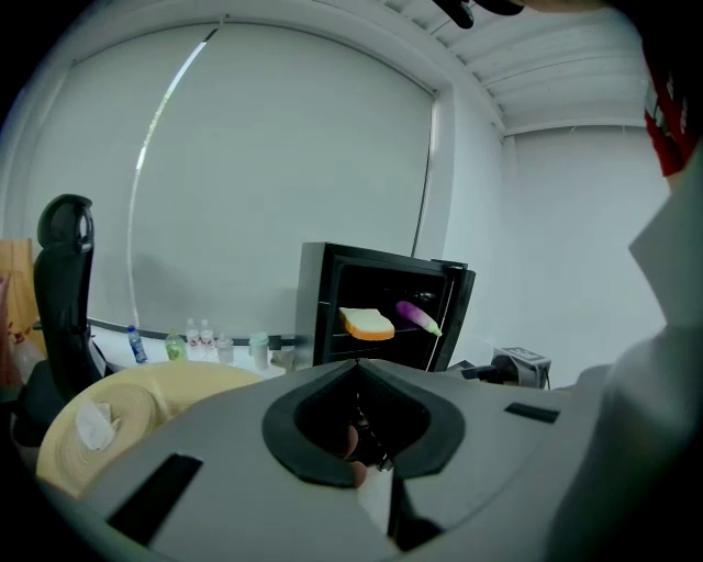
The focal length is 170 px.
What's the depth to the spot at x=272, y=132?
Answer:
0.628 meters
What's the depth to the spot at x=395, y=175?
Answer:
0.983 meters
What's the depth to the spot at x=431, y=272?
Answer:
0.401 meters
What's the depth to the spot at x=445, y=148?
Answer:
0.938 meters
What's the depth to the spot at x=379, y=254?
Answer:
0.327 meters
